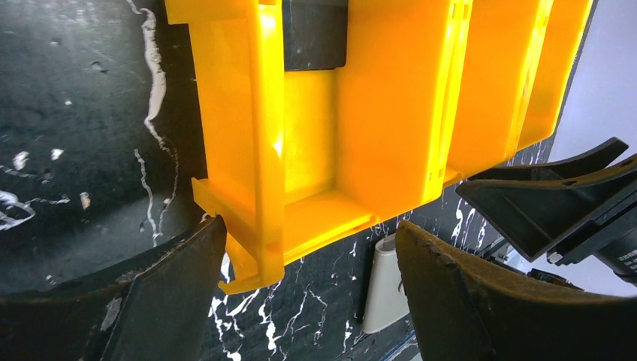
**Question:** Tell me how far into the scene the spot at pixel 424,195 sits, measured from the camera.
**Answer:** 19.3 cm

**Question:** Of the spot at pixel 24,335 and the spot at pixel 251,211, which lies nearer to the camera?
**Answer:** The spot at pixel 24,335

**Question:** How far off is the spot at pixel 306,156 from the spot at pixel 568,31?
**Answer:** 29.2 cm

